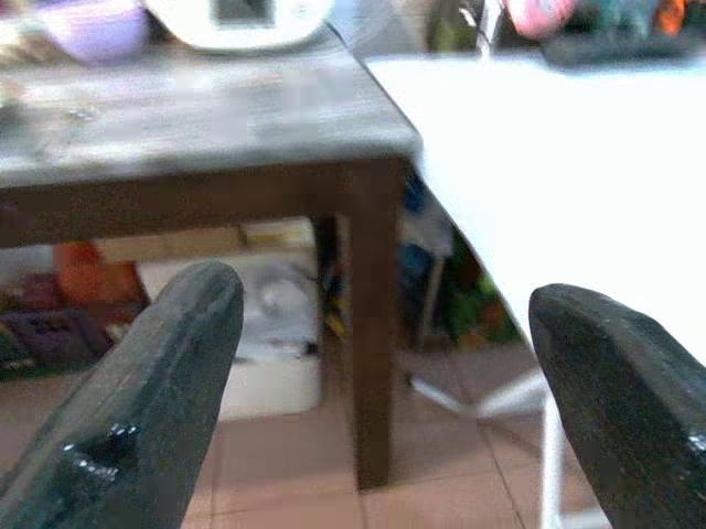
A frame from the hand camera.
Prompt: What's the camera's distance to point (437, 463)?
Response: 84.7 centimeters

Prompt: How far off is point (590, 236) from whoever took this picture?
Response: 25.0 centimeters

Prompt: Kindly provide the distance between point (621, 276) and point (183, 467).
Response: 22.1 centimeters

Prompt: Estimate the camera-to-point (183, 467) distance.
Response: 7.1 centimeters

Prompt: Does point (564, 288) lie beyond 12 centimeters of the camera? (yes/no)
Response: No

